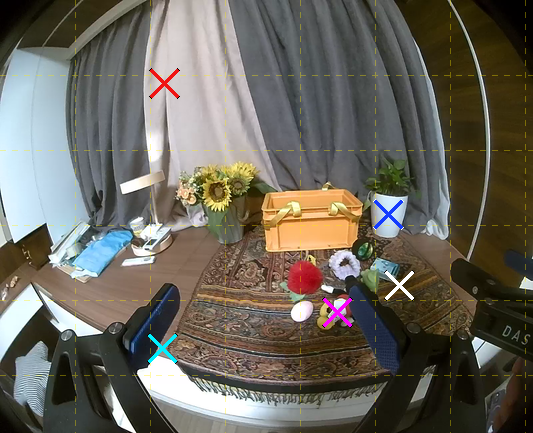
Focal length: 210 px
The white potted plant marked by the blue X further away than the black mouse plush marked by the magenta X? yes
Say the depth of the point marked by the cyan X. 0.320 m
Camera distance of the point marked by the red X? 0.612 m
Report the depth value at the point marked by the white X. 0.411 m
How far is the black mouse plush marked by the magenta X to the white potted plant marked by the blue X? 0.438 m
